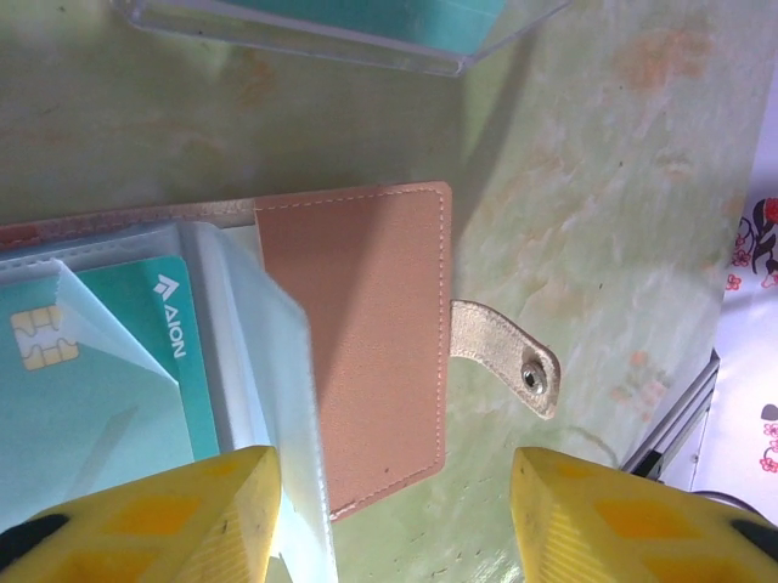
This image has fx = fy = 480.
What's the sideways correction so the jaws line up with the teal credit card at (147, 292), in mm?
Estimate: 49 mm left.
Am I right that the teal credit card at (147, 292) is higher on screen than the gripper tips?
Yes.
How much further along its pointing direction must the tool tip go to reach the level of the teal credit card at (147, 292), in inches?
0.5 in more.
